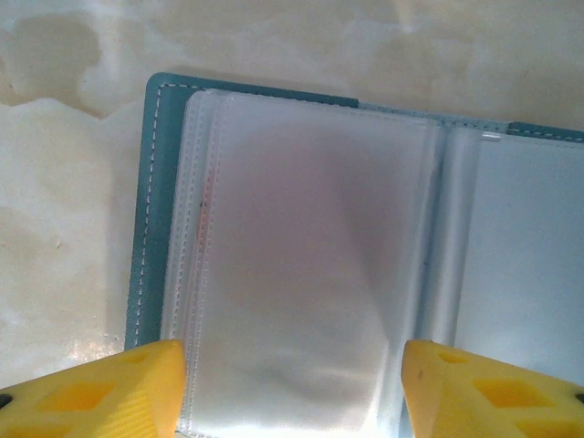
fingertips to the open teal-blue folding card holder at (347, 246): 3cm
